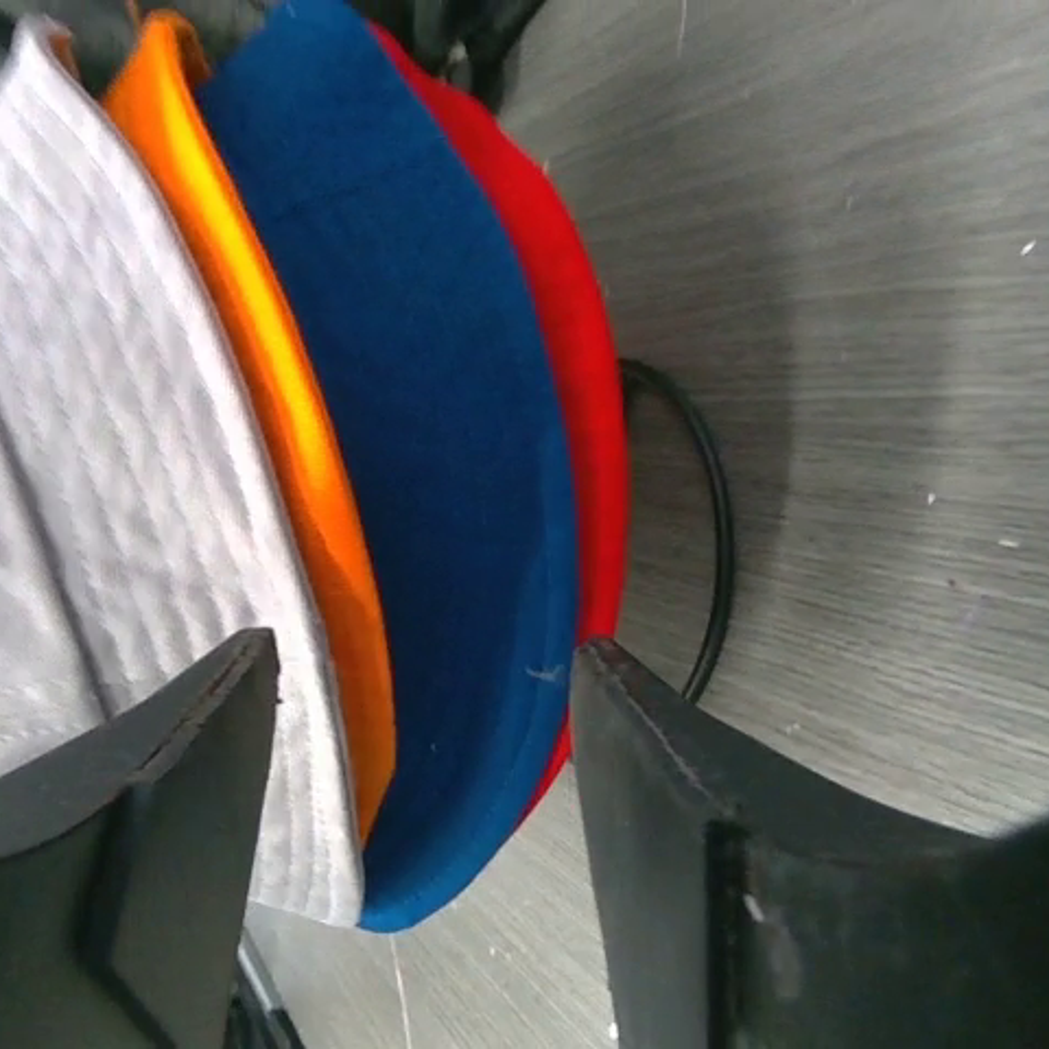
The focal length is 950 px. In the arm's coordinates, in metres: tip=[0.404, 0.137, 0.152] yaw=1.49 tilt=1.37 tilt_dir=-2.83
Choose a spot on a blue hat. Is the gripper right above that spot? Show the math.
Blue hat: at (381, 230)
Going straight down, the gripper lands at: (955, 685)
Gap right in the image: about -0.024 m
Gap up in the image: about 0.089 m
Image right, in the arm's axes = (cos(yaw), sin(yaw)) = (cos(1.49), sin(1.49)) = (0.081, 0.997)
Image up, in the arm's axes = (-sin(yaw), cos(yaw)) = (-0.997, 0.081)
Move = gap right * image right + gap up * image up = -0.024 * (0.081, 0.997) + 0.089 * (-0.997, 0.081) = (-0.091, -0.017) m
Goal = tip + move = (0.404, 0.137) + (-0.091, -0.017) = (0.313, 0.120) m
Length of the move = sqrt((-0.091)^2 + (-0.017)^2) = 0.093 m
Lined up (within 0.02 m)? 0.093 >= 0.02, so no
